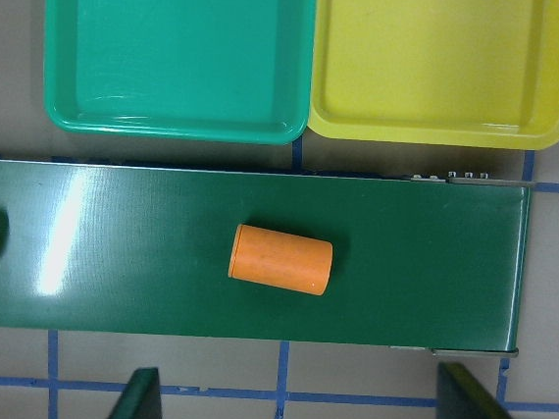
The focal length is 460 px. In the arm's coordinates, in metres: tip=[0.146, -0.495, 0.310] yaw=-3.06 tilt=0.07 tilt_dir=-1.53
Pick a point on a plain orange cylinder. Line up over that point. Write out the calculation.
Plain orange cylinder: pixel (267, 257)
Spot straight below the gripper: (276, 270)
Offset right in the picture ~ -0.007 m
Offset up in the picture ~ 0.011 m
Picture right, in the arm's axes = (cos(yaw), sin(yaw)) = (cos(-3.06), sin(-3.06)) = (-0.997, -0.082)
Picture up, in the arm's axes = (-sin(yaw), cos(yaw)) = (0.082, -0.997)
Move = offset right * picture right + offset up * picture up = -0.007 * (-0.997, -0.082) + 0.011 * (0.082, -0.997) = (0.008, -0.010) m
Goal = tip + move = (0.146, -0.495) + (0.008, -0.010) = (0.154, -0.505) m
Length of the move = sqrt(0.008**2 + (-0.010)**2) = 0.013 m
Lined up already (within 0.02 m)? 0.013 < 0.02, so yes
